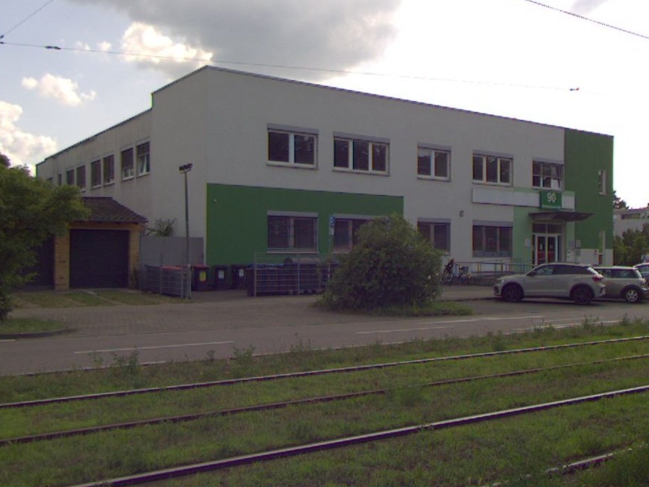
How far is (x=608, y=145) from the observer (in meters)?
47.0

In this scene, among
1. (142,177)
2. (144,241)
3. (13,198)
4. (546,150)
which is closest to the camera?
(13,198)

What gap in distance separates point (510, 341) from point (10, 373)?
762cm

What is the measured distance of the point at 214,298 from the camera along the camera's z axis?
24316mm

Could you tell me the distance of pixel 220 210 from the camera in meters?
30.9

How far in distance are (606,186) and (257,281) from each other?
2935 centimetres

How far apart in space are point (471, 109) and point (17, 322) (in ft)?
97.6

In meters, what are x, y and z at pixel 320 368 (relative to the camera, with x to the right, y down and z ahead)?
(-0.04, 1.55, 9.20)

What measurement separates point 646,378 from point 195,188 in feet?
81.4

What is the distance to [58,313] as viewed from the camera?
18.8 metres

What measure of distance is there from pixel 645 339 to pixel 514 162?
30883mm

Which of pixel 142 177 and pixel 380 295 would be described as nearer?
pixel 380 295

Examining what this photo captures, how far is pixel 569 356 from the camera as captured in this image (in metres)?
10.2

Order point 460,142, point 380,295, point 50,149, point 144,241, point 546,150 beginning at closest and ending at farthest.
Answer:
point 380,295 → point 144,241 → point 460,142 → point 546,150 → point 50,149

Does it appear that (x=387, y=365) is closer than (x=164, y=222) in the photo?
Yes

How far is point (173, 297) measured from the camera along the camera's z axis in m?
24.3

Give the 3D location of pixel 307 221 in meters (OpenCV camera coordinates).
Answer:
(-0.77, -1.01, 33.88)

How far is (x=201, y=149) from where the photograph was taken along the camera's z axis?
30.6 metres

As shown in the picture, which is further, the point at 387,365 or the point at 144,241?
the point at 144,241

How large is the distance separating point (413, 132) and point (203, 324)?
23.0 m

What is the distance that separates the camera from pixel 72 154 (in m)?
47.3

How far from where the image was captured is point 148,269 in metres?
27.9

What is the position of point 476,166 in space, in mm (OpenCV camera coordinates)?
(9715, -4727, 45306)
